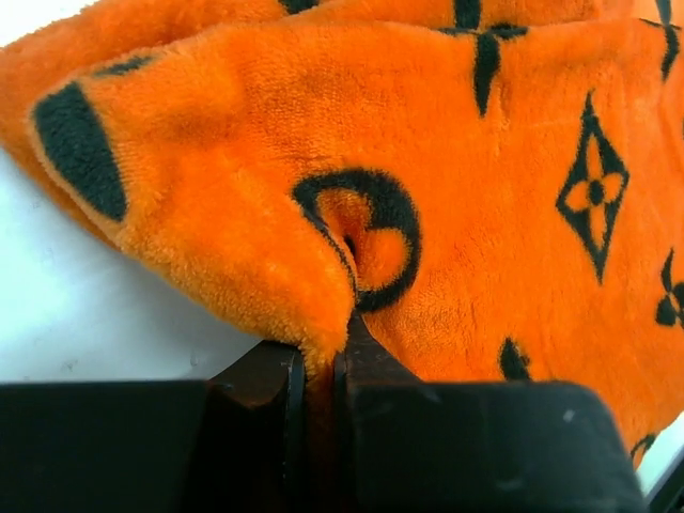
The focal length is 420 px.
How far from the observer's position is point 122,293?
125 millimetres

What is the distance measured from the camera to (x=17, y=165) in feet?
0.359

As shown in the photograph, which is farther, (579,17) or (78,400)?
(579,17)

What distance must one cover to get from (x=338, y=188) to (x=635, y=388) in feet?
0.626

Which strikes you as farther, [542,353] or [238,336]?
[542,353]

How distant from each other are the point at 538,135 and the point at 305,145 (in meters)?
0.108

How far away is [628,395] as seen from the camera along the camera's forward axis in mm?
208

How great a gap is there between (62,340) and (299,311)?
74 mm

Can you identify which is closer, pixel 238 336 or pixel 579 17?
pixel 238 336

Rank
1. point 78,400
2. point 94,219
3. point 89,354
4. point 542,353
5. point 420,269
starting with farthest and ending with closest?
point 542,353, point 420,269, point 89,354, point 94,219, point 78,400

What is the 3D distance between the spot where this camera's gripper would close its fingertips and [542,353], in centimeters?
9.9

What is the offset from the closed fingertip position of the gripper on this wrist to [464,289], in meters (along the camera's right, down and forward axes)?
(0.050, -0.006, 0.007)

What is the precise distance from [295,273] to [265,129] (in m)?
0.043

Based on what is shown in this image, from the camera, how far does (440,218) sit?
0.498 feet

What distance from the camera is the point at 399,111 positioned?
0.138 metres

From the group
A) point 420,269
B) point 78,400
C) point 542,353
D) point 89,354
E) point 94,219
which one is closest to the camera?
point 78,400

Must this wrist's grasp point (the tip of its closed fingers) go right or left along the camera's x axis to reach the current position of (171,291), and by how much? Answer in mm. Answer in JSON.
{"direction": "left", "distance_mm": 49}

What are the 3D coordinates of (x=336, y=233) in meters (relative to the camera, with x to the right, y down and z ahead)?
(-0.003, -0.009, 0.130)

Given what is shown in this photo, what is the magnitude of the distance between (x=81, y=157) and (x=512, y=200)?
0.149 m

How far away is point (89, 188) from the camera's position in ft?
0.296

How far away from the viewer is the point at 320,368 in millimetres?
96

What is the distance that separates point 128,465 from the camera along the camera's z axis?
3.0 centimetres

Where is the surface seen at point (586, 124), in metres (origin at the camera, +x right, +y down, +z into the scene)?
(0.110, -0.063, 0.190)

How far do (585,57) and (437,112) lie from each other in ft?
0.300

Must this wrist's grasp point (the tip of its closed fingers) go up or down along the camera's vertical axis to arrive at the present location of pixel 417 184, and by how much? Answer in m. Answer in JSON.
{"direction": "up", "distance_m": 0.043}

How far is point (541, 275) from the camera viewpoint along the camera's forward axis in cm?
17.9

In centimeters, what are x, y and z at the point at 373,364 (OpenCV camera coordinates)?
(0.6, 2.1, 8.6)
